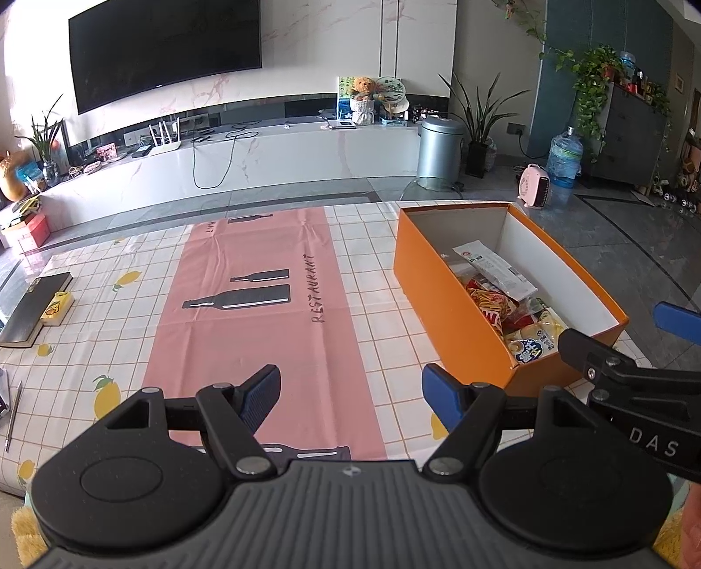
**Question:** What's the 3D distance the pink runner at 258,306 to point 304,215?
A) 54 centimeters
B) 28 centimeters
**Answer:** B

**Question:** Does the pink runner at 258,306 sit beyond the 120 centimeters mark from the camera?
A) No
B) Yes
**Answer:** A

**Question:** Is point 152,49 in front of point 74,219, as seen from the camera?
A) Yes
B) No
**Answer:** A

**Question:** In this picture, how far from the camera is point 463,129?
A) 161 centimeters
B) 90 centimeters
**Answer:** A

